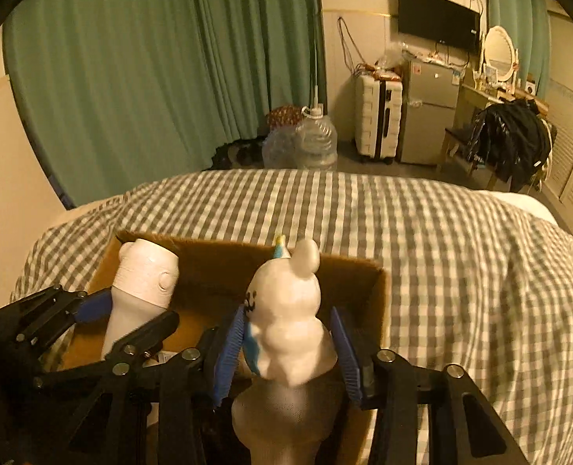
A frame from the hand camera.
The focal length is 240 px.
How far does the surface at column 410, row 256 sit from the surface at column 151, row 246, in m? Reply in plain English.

A string stretched from the surface at column 151, row 246 to the surface at column 410, row 256 would measure 0.237 m.

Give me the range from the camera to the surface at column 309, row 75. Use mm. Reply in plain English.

The surface at column 309, row 75 sits 1698 mm from the camera.

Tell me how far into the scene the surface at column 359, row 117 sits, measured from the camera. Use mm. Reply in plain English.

The camera is separated from the surface at column 359, row 117 by 1522 mm.

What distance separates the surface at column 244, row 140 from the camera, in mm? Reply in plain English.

From where the picture was taken, the surface at column 244, row 140 is about 2047 mm away.

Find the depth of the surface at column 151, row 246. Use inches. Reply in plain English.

From the lens, the surface at column 151, row 246 is about 5.6 in away.

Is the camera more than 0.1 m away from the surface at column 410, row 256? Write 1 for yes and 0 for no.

1

